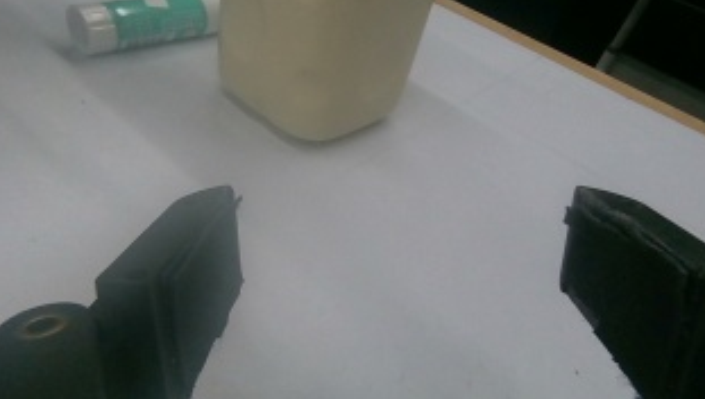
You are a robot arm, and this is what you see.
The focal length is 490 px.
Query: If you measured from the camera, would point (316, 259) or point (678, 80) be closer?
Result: Point (316, 259)
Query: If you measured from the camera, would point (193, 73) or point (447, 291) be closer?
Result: Point (447, 291)
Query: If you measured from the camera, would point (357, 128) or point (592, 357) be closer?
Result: Point (592, 357)
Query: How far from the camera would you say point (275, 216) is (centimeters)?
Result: 20.4 cm
